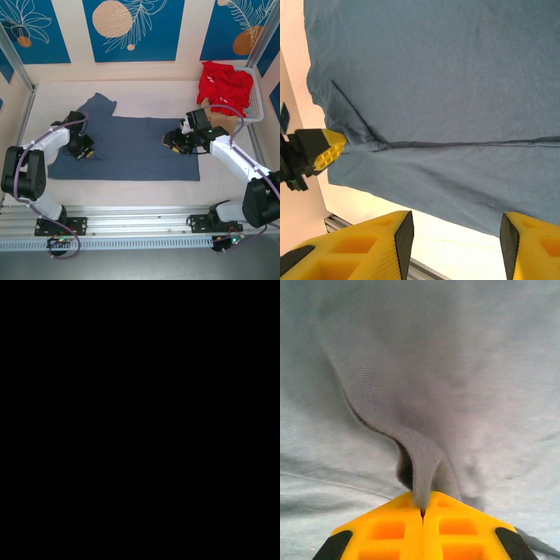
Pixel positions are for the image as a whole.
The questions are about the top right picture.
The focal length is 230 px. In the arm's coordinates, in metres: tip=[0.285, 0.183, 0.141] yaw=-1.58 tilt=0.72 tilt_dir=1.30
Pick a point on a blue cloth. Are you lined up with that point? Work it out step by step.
Blue cloth: pixel (490, 87)
Where the gripper would land if lowered straight down: (559, 146)
Gap right in the image ≈ -0.067 m
Gap up in the image ≈ 0.043 m
Image right, in the arm's axes = (cos(yaw), sin(yaw)) = (cos(-1.58), sin(-1.58)) = (-0.009, -1.000)
Image up, in the arm's axes = (-sin(yaw), cos(yaw)) = (1.000, -0.009)
Move = gap right · image right + gap up · image up = -0.067 · (-0.009, -1.000) + 0.043 · (1.000, -0.009) = (0.044, 0.067) m
Goal = tip + move = (0.285, 0.183) + (0.044, 0.067) = (0.329, 0.250) m
Distance to move = √(0.044² + 0.067²) = 0.080 m
Lined up (within 0.02 m)? 0.080 ≥ 0.02, so no
